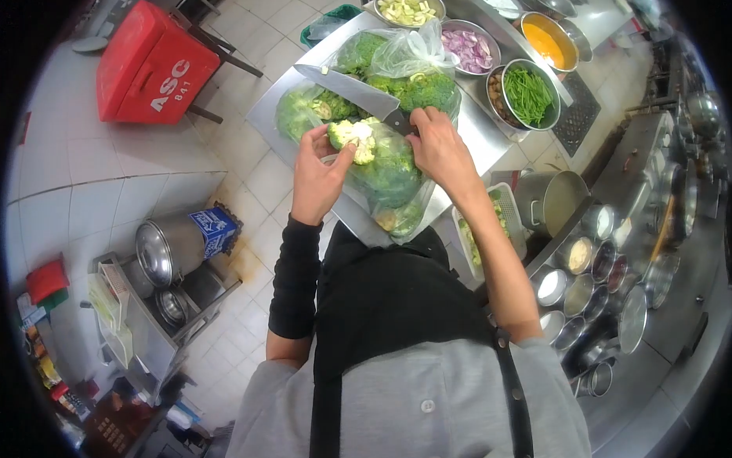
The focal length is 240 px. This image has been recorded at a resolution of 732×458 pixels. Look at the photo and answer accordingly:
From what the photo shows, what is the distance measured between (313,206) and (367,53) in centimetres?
31.7

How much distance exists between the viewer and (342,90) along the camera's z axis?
0.418m

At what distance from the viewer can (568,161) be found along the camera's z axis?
4.387ft

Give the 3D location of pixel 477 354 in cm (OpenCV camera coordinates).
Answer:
(12.0, 13.6, 21.7)

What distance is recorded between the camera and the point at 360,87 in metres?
0.405

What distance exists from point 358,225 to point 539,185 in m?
0.793

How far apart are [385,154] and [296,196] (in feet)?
0.534

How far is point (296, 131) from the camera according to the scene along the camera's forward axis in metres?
0.436

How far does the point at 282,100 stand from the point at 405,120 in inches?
9.85

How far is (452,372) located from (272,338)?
299mm

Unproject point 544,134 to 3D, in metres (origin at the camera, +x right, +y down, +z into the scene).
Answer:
(1.313, -0.718, 1.319)

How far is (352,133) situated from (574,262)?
781 mm

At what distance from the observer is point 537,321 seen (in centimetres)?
30.3

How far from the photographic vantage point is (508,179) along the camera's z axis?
45.21 inches

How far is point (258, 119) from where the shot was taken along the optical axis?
0.584 meters

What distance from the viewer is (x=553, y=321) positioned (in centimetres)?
63.0

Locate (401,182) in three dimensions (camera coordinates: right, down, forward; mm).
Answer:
(58, -75, 384)

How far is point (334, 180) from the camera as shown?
0.302m
